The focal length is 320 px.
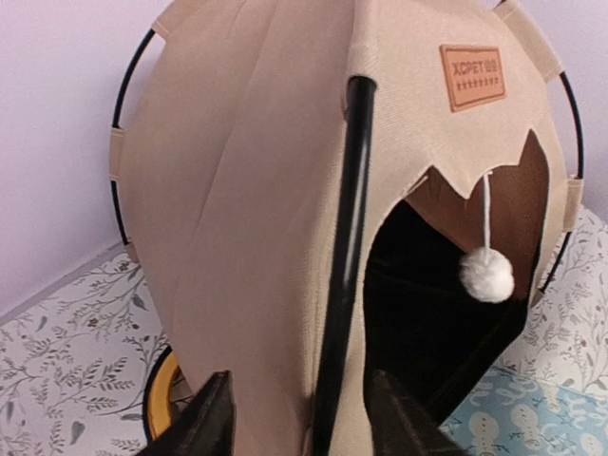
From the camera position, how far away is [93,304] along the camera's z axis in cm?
36.5

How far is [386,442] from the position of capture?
71 mm

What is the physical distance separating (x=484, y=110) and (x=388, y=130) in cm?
8.1

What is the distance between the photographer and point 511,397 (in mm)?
272

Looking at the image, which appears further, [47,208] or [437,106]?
[47,208]

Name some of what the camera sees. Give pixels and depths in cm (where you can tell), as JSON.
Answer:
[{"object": "black pole", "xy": [351, 218], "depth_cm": 7.4}, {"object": "pet tent", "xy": [238, 190]}, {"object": "brown label", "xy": [472, 77], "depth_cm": 13.5}, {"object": "white pom-pom", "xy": [486, 275]}]

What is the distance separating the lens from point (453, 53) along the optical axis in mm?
126

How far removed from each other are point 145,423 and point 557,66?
0.490 metres

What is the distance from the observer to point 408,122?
112mm

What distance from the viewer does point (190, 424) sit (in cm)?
6.3

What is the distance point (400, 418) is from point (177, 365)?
10.92 inches

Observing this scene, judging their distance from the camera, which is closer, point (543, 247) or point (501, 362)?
point (543, 247)

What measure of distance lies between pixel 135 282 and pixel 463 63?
42.8cm

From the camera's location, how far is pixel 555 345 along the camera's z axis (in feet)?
1.023

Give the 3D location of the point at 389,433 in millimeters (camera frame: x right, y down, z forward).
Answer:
(22, 53, 68)

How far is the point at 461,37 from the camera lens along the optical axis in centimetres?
12.9

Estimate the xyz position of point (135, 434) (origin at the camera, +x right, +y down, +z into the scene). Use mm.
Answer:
(-175, 222, 261)

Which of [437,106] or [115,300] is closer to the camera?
[437,106]
